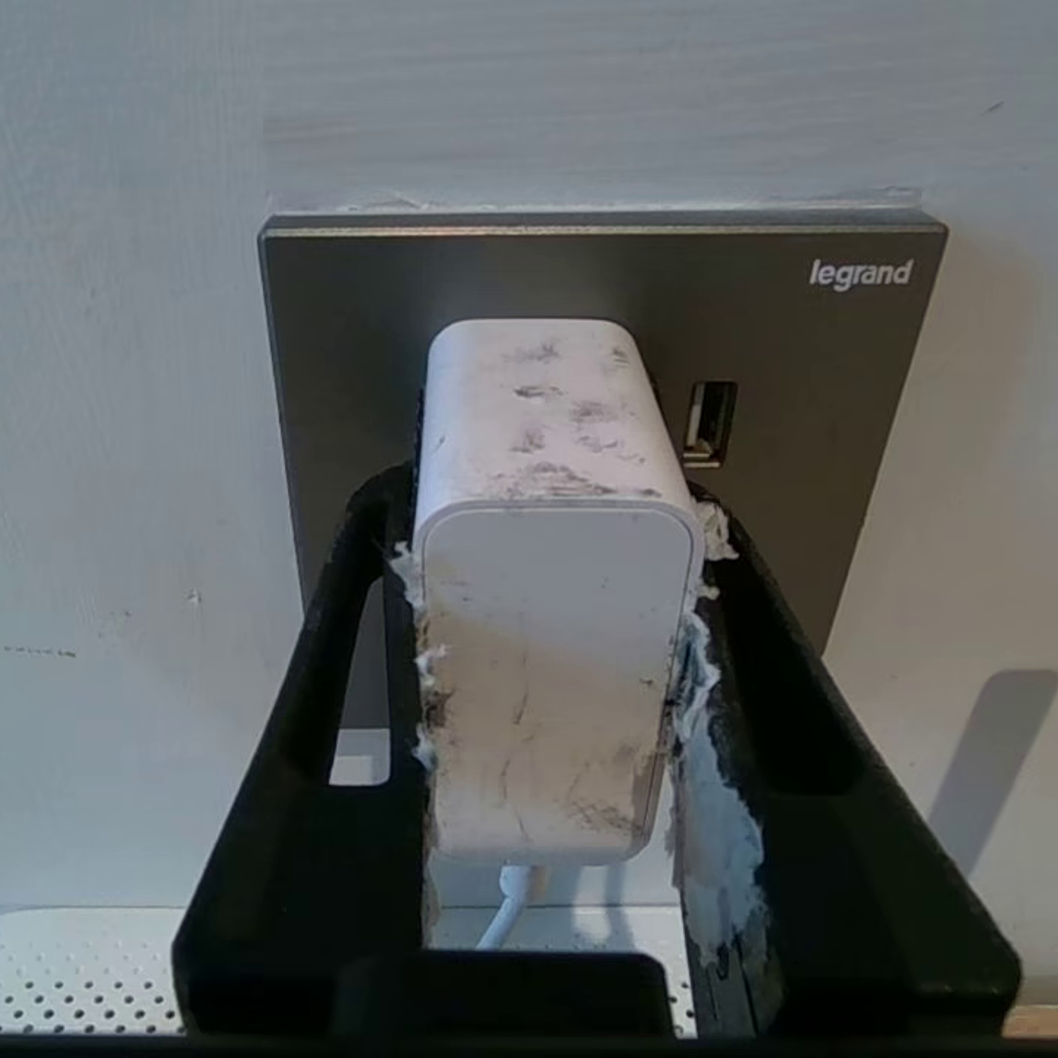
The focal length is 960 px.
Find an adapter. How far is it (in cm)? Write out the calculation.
Location: (559, 648)
Endpoints: (407, 592), (701, 592)
Apparent size = 701 − 407 = 294 px
Actual size ≈ 3.0 cm
Depth = focal length × actual size / apparent size = 960 × 3.0 / 294 = 9.8 cm
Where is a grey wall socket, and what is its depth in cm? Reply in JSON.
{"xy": [600, 281], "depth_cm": 12.7}
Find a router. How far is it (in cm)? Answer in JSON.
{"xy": [69, 969], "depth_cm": 20.7}
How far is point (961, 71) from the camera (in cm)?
12.0
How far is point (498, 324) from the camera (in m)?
0.129
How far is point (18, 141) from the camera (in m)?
0.125
